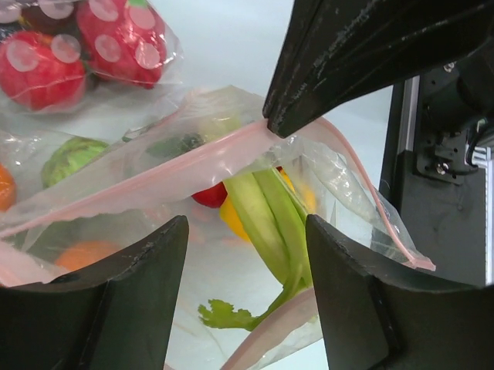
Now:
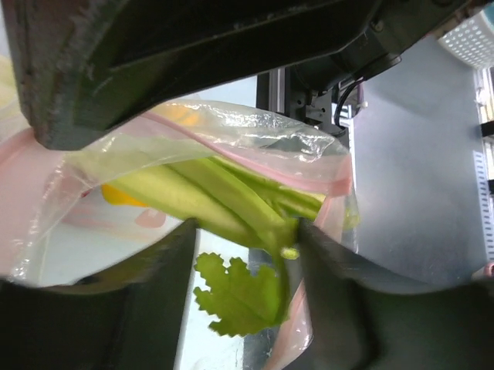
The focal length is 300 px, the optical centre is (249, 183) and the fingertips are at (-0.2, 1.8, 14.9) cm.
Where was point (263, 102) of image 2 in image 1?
[393, 138]
